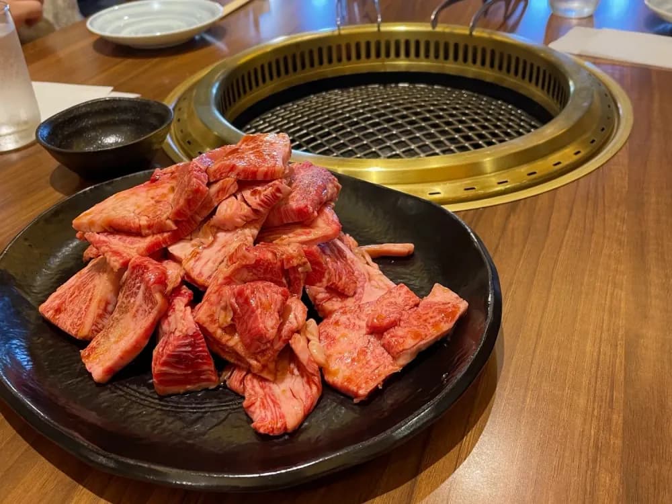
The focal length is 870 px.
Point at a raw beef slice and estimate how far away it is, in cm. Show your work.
Pixel: (128, 320)
Edge pixels: (96, 380), (159, 263)
Span in the image = sqrt((159 - 96)^2 + (380 - 263)^2) = 133 px
Actual span: about 7.3 cm
Depth = focal length * actual span / span in the image = 870 * 7.3 / 133 = 47.8 cm
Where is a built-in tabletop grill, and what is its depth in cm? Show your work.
Pixel: (416, 111)
Edge pixels: (174, 94), (631, 124)
Span in the image = sqrt((631 - 174)^2 + (124 - 94)^2) = 458 px
Actual span: about 39.4 cm
Depth = focal length * actual span / span in the image = 870 * 39.4 / 458 = 74.8 cm
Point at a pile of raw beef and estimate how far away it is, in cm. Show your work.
Pixel: (244, 285)
Edge pixels: (87, 255), (449, 325)
Span in the image = sqrt((449 - 87)^2 + (325 - 255)^2) = 369 px
Actual span: about 20.6 cm
Depth = focal length * actual span / span in the image = 870 * 20.6 / 369 = 48.6 cm
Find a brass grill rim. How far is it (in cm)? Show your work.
Pixel: (428, 168)
Edge pixels: (176, 111), (626, 138)
Span in the image = sqrt((626 - 176)^2 + (138 - 111)^2) = 451 px
Actual span: about 32.8 cm
Depth = focal length * actual span / span in the image = 870 * 32.8 / 451 = 63.3 cm
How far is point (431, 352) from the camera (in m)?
0.474
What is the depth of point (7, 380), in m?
0.450
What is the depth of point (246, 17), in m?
0.943
